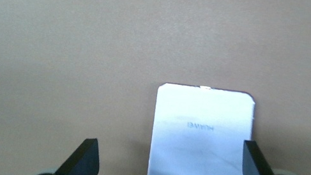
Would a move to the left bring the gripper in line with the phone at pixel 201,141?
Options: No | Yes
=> No
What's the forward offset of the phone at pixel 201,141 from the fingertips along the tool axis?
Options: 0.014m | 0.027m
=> 0.027m
